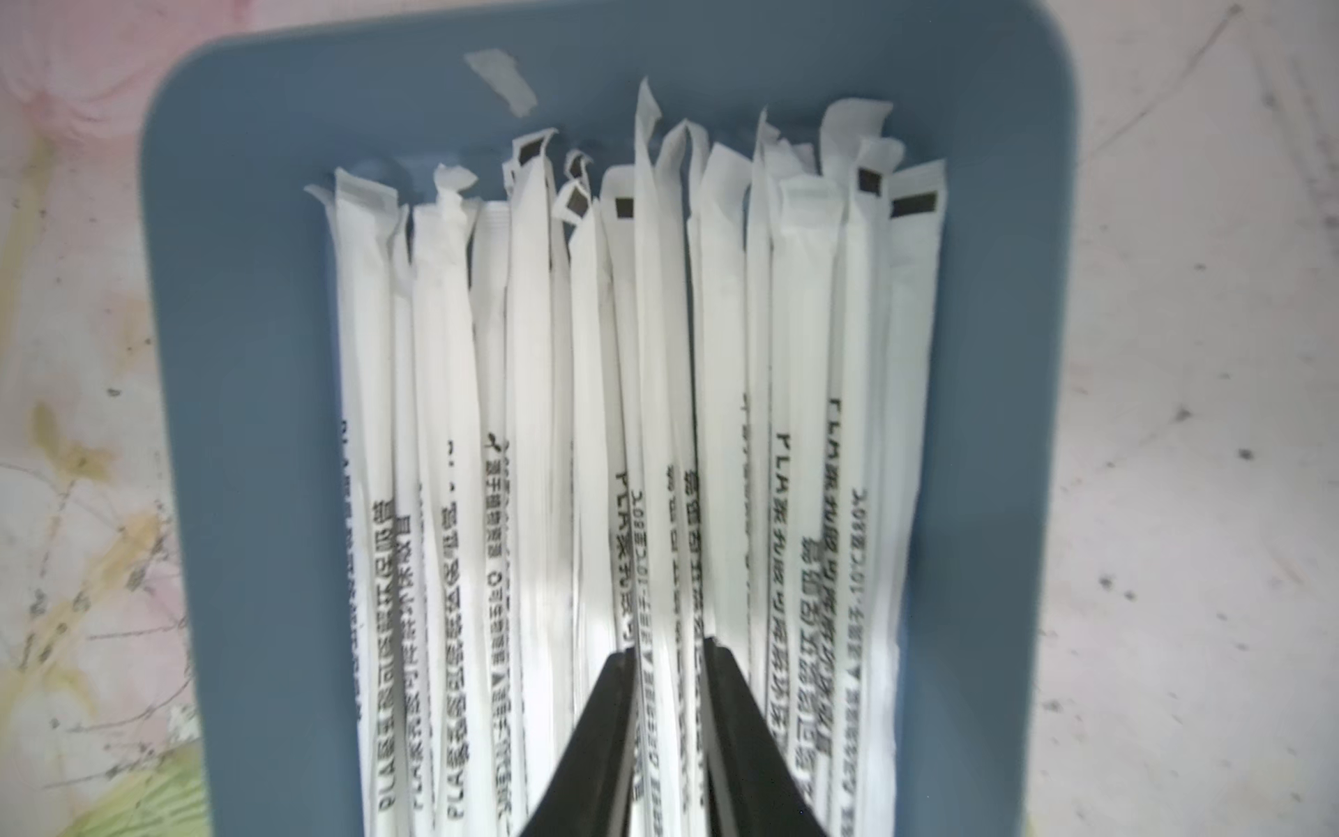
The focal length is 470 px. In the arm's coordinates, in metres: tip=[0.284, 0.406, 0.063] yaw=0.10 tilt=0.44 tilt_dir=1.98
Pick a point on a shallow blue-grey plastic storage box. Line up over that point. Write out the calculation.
Shallow blue-grey plastic storage box: at (369, 97)
Where the gripper would land: (682, 602)
Offset right in the image ≈ -0.078 m
Offset up in the image ≈ 0.122 m
Image right, in the arm's axes = (cos(yaw), sin(yaw)) = (cos(0.10), sin(0.10)) = (0.995, 0.100)
Image up, in the arm's axes = (-sin(yaw), cos(yaw)) = (-0.100, 0.995)
Move = offset right * image right + offset up * image up = -0.078 * (0.995, 0.100) + 0.122 * (-0.100, 0.995) = (-0.090, 0.114) m
Goal = tip + move = (0.284, 0.406) + (-0.090, 0.114) = (0.194, 0.520) m
Distance to move = sqrt((-0.090)^2 + 0.114^2) = 0.145 m
Lined up already (within 0.02 m)? 0.145 >= 0.02, so no
